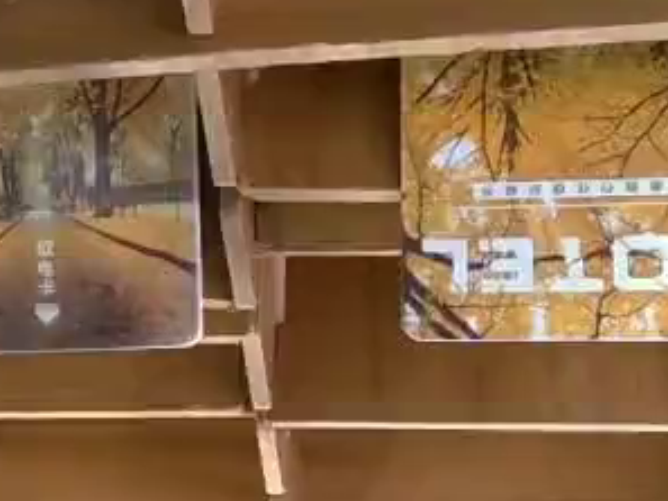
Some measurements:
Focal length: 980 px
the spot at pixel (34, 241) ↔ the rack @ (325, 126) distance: 2 inches
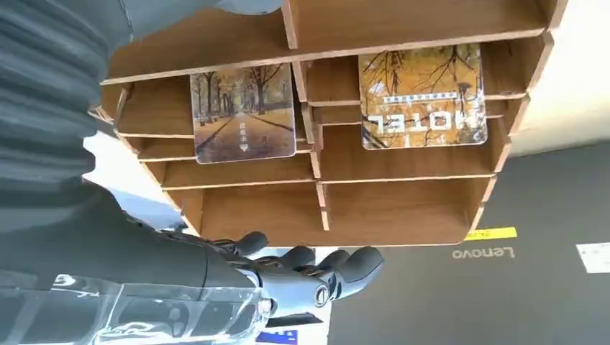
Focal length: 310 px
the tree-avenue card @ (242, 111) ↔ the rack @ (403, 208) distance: 6 inches
